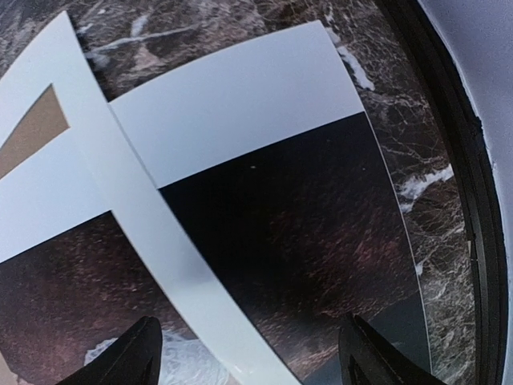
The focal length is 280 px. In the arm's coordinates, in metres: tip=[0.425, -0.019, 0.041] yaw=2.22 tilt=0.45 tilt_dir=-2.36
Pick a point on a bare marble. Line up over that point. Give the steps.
Bare marble: at (134, 40)
Going straight down, the gripper lands at: (253, 308)
Offset right in the picture ≈ -0.062 m
Offset up in the picture ≈ 0.133 m
Picture right, in the arm's axes = (cos(yaw), sin(yaw)) = (cos(2.22), sin(2.22)) = (-0.605, 0.797)
Picture up, in the arm's axes = (-sin(yaw), cos(yaw)) = (-0.797, -0.605)
Move = offset right × picture right + offset up × picture up = -0.062 × (-0.605, 0.797) + 0.133 × (-0.797, -0.605) = (-0.068, -0.130) m
Goal = tip + move = (0.425, -0.019) + (-0.068, -0.130) = (0.357, -0.149) m
Length of the move = √((-0.068)² + (-0.130)²) = 0.147 m
Lined up before moving (within 0.02 m)? 0.147 ≥ 0.02, so no
